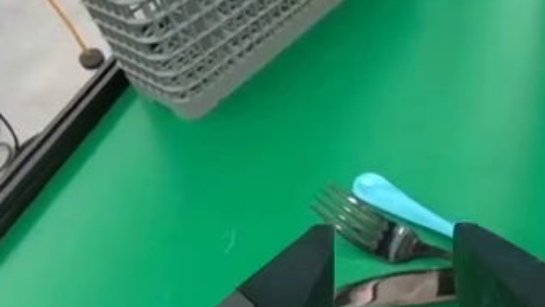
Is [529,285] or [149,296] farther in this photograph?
[149,296]

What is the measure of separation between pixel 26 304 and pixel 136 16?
0.19 m

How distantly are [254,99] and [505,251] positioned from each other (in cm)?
34.1

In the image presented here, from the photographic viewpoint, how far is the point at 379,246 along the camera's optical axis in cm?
29.3

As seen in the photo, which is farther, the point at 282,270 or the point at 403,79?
the point at 403,79

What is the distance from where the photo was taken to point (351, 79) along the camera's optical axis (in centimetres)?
40.1

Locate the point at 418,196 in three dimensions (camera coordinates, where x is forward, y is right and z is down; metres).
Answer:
(0.312, 0.089, 0.026)

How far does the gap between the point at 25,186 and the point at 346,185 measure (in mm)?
231

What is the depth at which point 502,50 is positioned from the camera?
37.9cm

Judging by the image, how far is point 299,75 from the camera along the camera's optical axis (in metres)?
0.42

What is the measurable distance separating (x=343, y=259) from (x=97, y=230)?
0.17 metres

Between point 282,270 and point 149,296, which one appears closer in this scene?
point 282,270

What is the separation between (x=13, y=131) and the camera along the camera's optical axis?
1.98m

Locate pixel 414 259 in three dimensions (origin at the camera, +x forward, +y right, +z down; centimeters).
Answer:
(28.4, 8.0, 5.9)

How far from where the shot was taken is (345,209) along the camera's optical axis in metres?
0.32

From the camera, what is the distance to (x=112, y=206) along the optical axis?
37.7 cm

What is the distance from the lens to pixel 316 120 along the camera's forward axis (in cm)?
38.2

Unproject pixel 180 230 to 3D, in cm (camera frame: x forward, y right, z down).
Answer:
(34.6, -5.7, 4.9)

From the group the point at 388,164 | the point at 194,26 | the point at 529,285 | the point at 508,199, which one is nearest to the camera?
the point at 529,285

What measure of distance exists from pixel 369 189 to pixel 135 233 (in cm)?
15.4

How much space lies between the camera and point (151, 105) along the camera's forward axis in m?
0.44

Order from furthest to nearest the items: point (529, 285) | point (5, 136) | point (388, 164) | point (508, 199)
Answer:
1. point (5, 136)
2. point (388, 164)
3. point (508, 199)
4. point (529, 285)

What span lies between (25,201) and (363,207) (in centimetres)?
24.1
